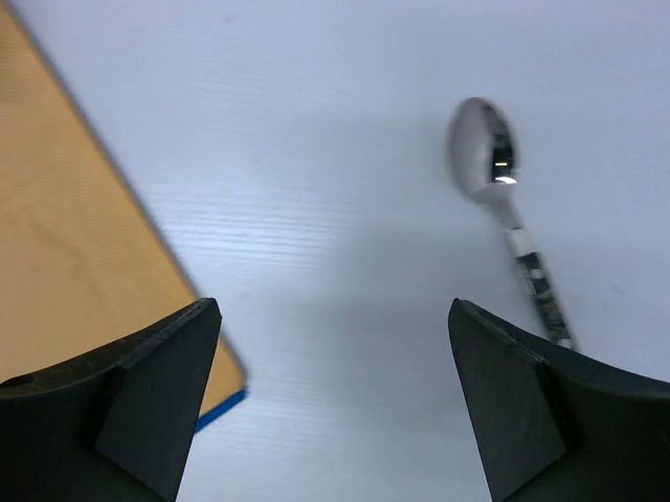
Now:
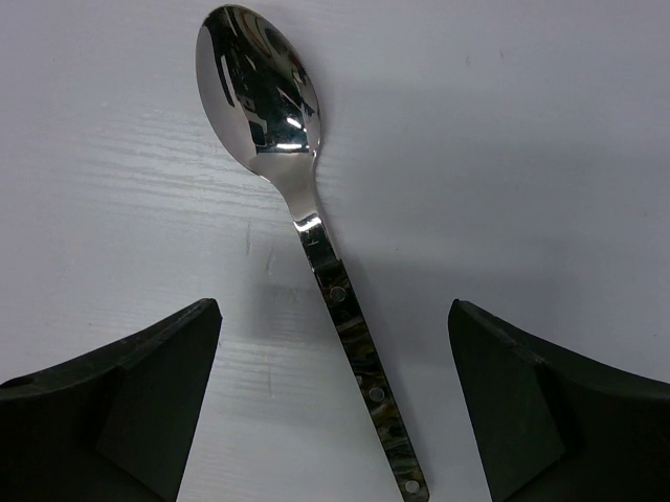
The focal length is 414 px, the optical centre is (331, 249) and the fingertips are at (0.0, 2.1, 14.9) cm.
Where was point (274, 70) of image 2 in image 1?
[497, 134]
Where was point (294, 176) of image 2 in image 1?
[501, 196]
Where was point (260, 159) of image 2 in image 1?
[483, 187]
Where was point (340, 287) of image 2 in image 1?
[540, 270]
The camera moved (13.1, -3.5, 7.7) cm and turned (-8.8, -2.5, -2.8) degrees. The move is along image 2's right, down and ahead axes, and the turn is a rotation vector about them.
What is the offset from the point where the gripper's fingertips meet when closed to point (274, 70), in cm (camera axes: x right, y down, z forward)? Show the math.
Same point in image 1: (497, 134)
Lens distortion: small
Without the rotation = (497, 134) rotated by (8.8, 2.5, 2.8) degrees = (536, 68)
Shift in x = 536 - 274 = 262 px
Pixels from centre = 536 - 331 = 205 px
Depth = (focal length * move right - pixels from centre * move ahead) / shift = (414 * 13.1 - 205 * 7.7) / 262 = (5423.4 - 1578.5) / 262 = 3844.9 / 262 = 14.7 cm
Right of the camera = (x - centre x) * depth / focal length = (274 - 331) * 14.7 / 414 = -2.0 cm
Down from the camera = (y - centre y) * depth / focal length = (70 - 249) * 14.7 / 414 = -6.4 cm
From the fingertips = (right, down, depth) - fingertips = (-2.0, -6.4, 14.7) - (0.0, 2.1, 14.9) = (-2.0, -8.5, -0.2) cm
If I closed now, would that point be between the fingertips? no
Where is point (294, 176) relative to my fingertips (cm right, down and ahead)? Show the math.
Same point in image 1: (501, 196)
Lens distortion: small
Without the rotation = (501, 196) rotated by (8.8, 2.5, 2.8) degrees = (532, 137)
Shift in x = 532 - 294 = 238 px
Pixels from centre = 532 - 331 = 201 px
Depth = (focal length * move right - pixels from centre * move ahead) / shift = (414 * 13.1 - 201 * 7.7) / 238 = (5423.4 - 1547.7) / 238 = 3875.7 / 238 = 16.3 cm
Right of the camera = (x - centre x) * depth / focal length = (294 - 331) * 16.3 / 414 = -1.5 cm
Down from the camera = (y - centre y) * depth / focal length = (176 - 249) * 16.3 / 414 = -2.9 cm
From the fingertips = (right, down, depth) - fingertips = (-1.5, -2.9, 16.3) - (0.0, 2.1, 14.9) = (-1.5, -5.0, 1.4) cm
If I closed now, would that point be between the fingertips? no
